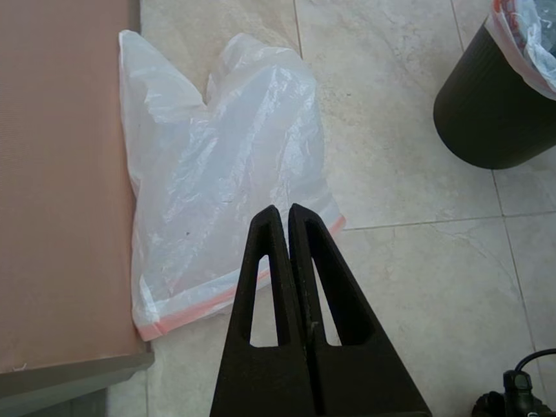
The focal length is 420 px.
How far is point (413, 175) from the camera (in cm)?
73.0
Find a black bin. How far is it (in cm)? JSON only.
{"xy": [488, 122], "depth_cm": 62.6}
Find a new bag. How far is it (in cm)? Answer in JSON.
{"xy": [217, 194], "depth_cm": 58.2}
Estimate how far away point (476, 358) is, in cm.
66.0
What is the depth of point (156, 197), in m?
0.571
